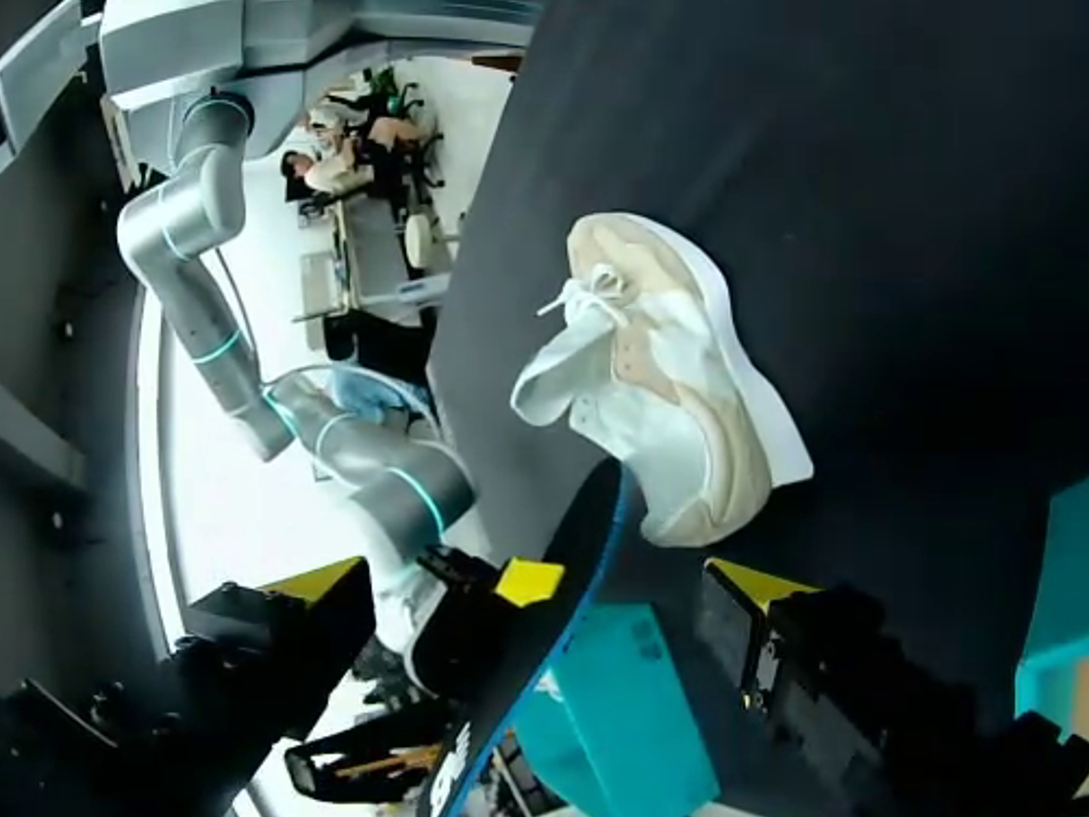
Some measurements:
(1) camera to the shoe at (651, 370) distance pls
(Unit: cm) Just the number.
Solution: 27.5
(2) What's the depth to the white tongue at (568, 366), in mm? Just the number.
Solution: 280
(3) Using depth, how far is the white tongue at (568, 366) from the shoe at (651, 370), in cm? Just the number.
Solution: 5.1
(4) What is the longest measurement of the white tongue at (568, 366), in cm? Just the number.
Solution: 7.9
